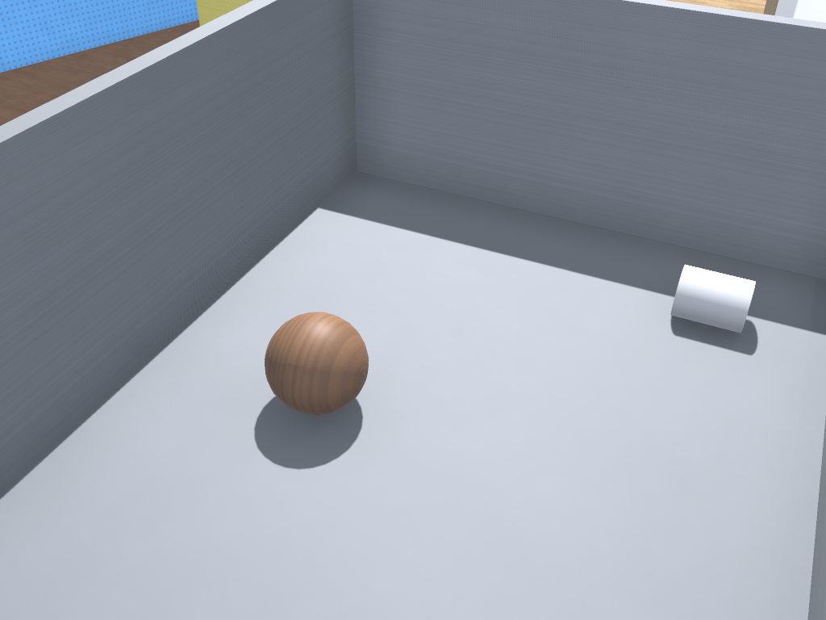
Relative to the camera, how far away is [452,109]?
64.3 cm

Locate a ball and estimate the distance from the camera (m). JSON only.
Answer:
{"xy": [316, 363], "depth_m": 0.441}

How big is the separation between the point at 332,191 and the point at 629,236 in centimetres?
23.3

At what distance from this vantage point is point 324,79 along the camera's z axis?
24.43 inches

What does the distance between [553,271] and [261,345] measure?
210 mm

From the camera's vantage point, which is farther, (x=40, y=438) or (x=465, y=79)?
(x=465, y=79)

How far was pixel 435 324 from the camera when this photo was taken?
545mm

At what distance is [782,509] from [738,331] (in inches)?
5.45

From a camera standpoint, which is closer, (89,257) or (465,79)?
(89,257)

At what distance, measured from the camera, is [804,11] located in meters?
2.464

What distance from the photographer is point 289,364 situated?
1.455 ft

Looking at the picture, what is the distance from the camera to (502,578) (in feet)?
1.290

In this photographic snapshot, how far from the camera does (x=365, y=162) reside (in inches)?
27.69

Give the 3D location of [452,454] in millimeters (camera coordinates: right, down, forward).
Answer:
(21, 77, 455)

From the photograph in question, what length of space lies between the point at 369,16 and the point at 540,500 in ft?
1.256

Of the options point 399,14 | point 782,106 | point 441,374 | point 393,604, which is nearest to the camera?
point 393,604

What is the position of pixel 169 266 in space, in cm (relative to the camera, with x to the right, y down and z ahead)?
(-14.4, -2.6, 50.6)

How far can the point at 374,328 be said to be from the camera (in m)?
0.541
